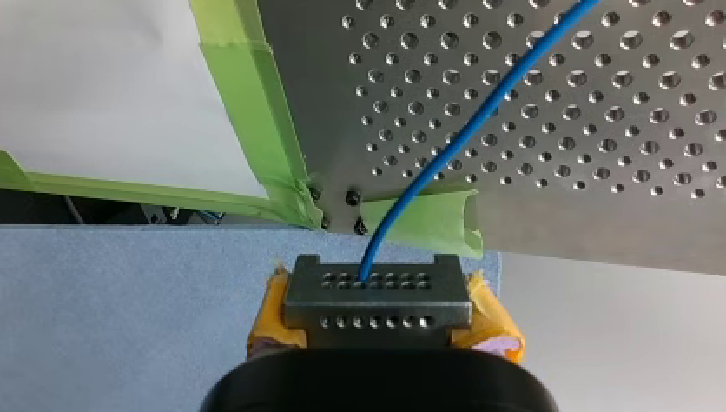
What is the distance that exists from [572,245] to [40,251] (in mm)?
426

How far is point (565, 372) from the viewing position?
762mm

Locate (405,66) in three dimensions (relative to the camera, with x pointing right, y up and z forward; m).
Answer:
(0.022, 0.073, 0.277)

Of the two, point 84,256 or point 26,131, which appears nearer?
point 26,131

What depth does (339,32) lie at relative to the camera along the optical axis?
0.896ft

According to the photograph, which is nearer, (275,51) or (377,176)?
(275,51)

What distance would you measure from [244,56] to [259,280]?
0.20 m

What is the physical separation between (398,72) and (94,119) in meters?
0.24

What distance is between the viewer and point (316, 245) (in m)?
0.41

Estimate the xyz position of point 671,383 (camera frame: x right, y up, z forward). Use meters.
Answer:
(0.423, -0.243, 0.711)

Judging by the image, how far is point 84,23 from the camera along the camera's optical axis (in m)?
0.32

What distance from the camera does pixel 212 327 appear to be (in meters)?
0.48

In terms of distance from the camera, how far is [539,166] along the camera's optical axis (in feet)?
0.99

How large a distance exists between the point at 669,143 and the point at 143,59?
0.30 meters

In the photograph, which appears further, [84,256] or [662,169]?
[84,256]

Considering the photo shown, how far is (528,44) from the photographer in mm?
251

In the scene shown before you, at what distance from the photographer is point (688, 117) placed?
254mm

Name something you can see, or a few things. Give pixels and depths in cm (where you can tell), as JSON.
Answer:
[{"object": "perforated table", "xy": [605, 127], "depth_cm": 27.1}, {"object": "blue cable", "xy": [457, 143]}]
